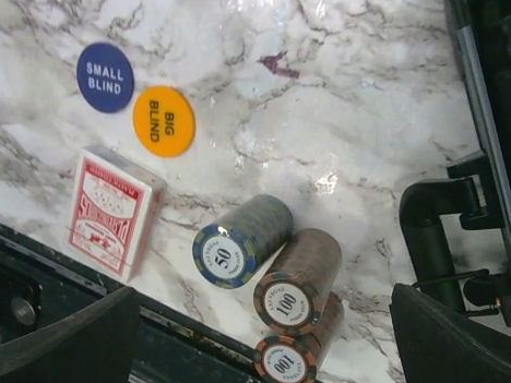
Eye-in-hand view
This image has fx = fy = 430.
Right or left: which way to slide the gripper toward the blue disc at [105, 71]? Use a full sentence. With respect to the fingers, the blue disc at [105, 71] is located on the left.
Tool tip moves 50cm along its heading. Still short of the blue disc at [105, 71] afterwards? No.
